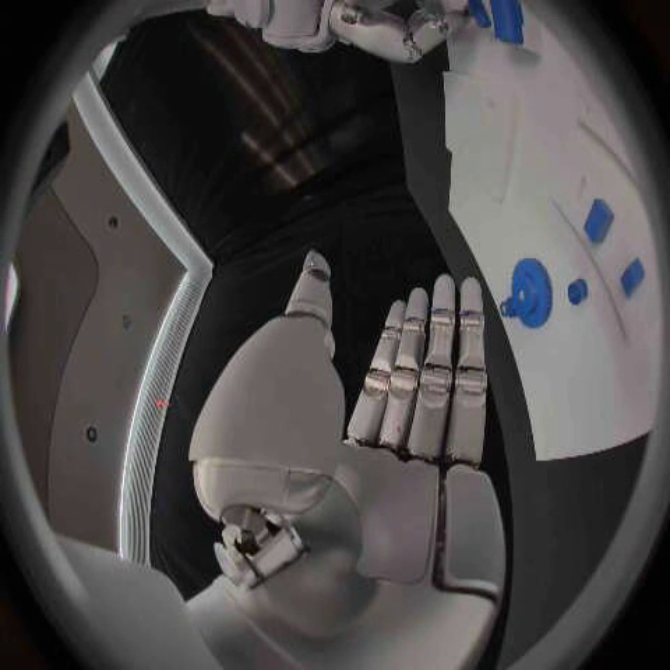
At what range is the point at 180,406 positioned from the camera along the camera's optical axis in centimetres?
114.2

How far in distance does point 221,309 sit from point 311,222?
0.851 meters

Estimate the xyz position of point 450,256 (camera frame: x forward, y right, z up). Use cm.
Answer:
(34.3, 23.7, 13.3)

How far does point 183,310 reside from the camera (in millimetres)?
1355

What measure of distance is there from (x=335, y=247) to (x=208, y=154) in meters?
1.106

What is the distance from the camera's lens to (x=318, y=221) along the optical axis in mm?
1174

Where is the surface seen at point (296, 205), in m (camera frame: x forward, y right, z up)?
(1.232, -0.292, 0.749)

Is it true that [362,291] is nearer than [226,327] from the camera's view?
Yes

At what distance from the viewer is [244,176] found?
107.1 cm

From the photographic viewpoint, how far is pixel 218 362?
3.611 ft

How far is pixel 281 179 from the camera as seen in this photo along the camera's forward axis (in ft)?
3.598

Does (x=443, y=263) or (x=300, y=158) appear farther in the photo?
(x=300, y=158)

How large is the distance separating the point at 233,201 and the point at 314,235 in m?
0.730

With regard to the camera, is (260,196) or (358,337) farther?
(260,196)

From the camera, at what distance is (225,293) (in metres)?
1.338

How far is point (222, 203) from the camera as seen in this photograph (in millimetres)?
1206

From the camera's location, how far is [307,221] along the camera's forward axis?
122.3 centimetres

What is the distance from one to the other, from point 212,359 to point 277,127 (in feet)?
4.173

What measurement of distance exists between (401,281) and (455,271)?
0.482m

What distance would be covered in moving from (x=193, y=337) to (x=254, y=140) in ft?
4.305

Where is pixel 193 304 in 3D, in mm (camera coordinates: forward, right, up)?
(1433, -1310, 223)
